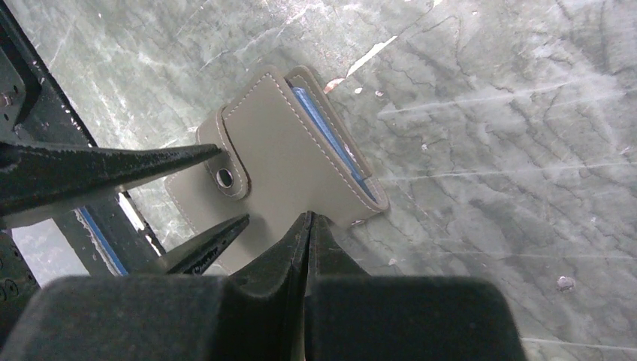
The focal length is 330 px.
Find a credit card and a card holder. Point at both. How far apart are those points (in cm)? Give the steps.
Credit card: at (299, 92), depth: about 13.7 cm
Card holder: at (279, 176), depth: about 14.3 cm
Gap across the image: about 3.6 cm
Depth gap = 14.3 - 13.7 = 0.6 cm
Total distance = sqrt(gap across the image^2 + depth gap^2) = sqrt(3.6^2 + 0.6^2) = 3.6 cm
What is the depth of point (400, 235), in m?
0.151
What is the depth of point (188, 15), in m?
0.166
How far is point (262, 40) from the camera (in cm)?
15.2
